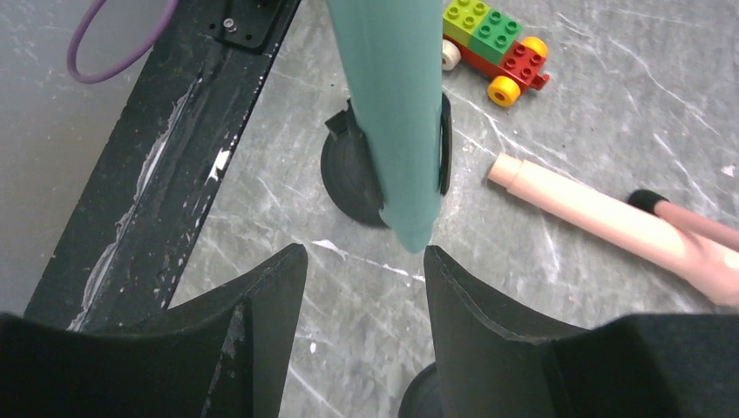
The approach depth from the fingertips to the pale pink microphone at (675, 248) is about 8.1 centimeters.
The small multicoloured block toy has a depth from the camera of 32.1 centimeters.
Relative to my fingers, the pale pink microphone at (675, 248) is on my right.
